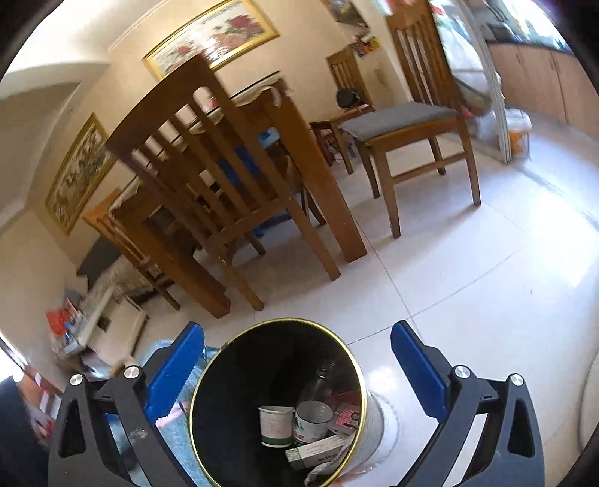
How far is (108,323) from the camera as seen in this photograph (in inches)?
48.75

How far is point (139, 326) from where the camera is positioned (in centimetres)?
143.5

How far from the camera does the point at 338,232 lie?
85.0 centimetres

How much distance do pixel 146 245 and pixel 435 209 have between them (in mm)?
1270

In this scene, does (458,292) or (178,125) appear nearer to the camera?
(178,125)

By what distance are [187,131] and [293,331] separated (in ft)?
1.938

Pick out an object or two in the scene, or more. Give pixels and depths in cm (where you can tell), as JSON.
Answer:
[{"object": "bin", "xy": [261, 367], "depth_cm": 33.1}, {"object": "box", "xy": [316, 451], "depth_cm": 26.0}, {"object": "clear bottle", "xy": [321, 381]}]

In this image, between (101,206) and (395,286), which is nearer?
(395,286)

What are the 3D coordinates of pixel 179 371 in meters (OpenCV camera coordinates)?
(-0.052, 0.051, 0.084)

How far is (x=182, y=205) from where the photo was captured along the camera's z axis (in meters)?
0.704

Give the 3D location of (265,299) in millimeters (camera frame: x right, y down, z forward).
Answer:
(-140, 192, 1038)

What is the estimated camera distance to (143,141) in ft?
1.623

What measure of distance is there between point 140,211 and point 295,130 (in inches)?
25.07

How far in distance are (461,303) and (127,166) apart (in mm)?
1141

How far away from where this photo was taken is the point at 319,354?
0.306 m

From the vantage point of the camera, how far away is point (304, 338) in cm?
29.4

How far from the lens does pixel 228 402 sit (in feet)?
0.965

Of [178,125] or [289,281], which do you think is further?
[289,281]
